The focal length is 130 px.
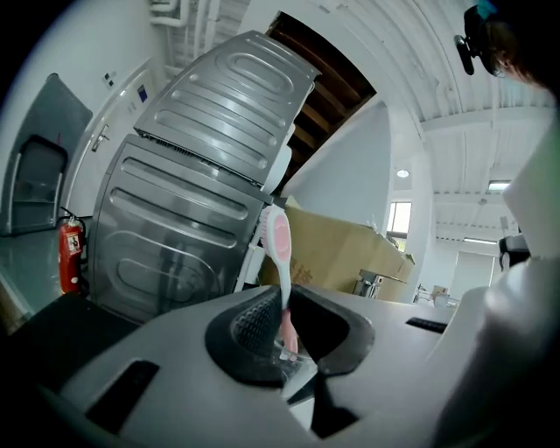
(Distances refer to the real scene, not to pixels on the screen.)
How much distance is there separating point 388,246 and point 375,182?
830 mm

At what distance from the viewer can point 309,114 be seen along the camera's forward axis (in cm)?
123.5

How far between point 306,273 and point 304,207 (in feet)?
4.295

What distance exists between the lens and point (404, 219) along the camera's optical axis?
11.884ft

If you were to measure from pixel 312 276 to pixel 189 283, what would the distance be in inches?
15.09

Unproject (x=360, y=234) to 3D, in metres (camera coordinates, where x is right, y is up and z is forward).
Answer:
(0.216, -0.038, 0.331)

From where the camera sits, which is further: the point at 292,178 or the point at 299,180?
the point at 292,178

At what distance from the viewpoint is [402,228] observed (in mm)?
3631

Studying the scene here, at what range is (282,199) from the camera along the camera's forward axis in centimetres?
124.1

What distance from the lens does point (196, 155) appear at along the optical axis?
0.319 metres

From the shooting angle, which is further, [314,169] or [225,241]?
[314,169]

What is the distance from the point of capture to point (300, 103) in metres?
0.469

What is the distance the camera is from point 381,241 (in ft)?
0.988

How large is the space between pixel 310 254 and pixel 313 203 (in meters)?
1.163

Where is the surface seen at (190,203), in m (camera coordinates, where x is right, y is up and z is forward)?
(-0.255, 0.050, 0.326)

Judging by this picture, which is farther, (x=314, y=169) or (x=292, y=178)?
(x=292, y=178)

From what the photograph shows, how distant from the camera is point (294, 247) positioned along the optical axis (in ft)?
1.668
